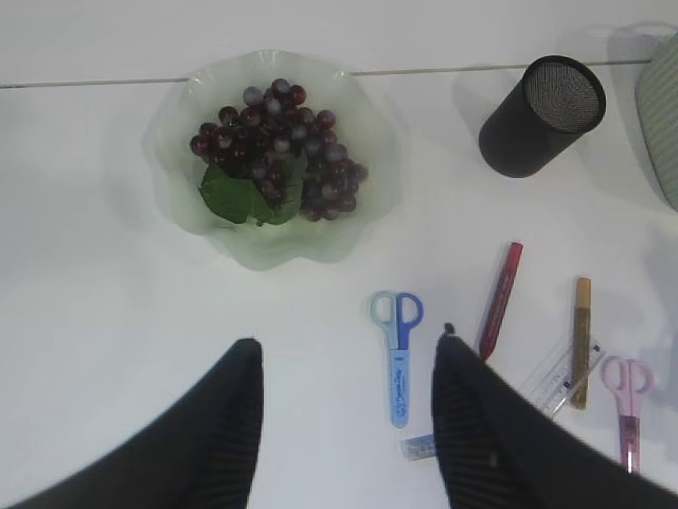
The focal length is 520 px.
measured depth of the grape at pixel (278, 148): 0.49 m
estimated depth of the green plate at pixel (175, 127): 0.47 m
point (413, 162) camera depth: 0.56 m
point (481, 374) camera range: 0.10 m
